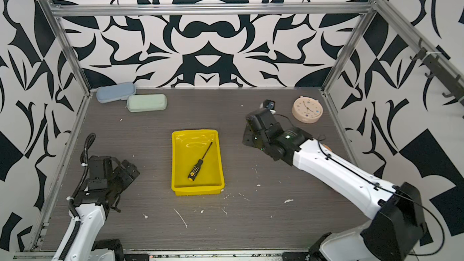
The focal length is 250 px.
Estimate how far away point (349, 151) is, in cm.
106.0
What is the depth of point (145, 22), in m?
1.016
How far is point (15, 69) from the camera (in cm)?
79.5
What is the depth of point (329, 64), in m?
1.173
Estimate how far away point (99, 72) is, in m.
1.202
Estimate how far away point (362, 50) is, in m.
1.023
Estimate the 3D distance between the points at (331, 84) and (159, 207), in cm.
97.4
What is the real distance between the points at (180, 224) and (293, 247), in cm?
36.4
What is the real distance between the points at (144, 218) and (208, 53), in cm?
72.7
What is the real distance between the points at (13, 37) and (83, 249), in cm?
68.1
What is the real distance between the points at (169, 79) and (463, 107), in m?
1.013
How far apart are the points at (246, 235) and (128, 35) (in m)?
0.881
